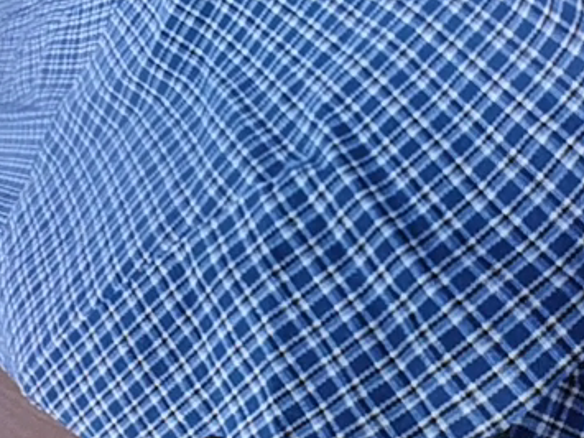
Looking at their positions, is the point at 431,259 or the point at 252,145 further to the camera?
the point at 252,145

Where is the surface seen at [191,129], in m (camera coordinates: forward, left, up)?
(0.146, 0.027, 0.023)

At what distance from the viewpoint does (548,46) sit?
9.7 centimetres

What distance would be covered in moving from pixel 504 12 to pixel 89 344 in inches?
4.93

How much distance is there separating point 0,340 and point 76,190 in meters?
0.060

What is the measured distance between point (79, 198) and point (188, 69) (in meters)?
0.053

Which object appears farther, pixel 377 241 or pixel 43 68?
pixel 43 68

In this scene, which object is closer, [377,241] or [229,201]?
[377,241]

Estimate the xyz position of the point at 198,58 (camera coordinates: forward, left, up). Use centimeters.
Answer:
(15.3, 2.7, 4.5)

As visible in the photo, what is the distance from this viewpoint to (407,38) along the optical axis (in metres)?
0.116

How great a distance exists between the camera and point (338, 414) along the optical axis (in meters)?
0.105

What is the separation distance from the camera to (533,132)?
0.316 feet

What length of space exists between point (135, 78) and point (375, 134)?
8.5cm

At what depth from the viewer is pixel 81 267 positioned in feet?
0.492

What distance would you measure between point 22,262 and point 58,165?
0.035 metres

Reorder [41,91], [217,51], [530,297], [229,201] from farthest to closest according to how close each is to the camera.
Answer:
1. [41,91]
2. [217,51]
3. [229,201]
4. [530,297]

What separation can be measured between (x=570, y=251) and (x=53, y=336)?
5.10 inches

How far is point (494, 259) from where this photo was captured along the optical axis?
0.095 m

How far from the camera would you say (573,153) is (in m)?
0.091

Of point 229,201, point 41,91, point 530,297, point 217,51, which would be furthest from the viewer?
point 41,91

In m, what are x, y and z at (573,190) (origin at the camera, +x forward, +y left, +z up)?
(0.090, -0.050, 0.004)

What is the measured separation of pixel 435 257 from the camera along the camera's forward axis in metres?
0.101

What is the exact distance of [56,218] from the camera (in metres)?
0.171
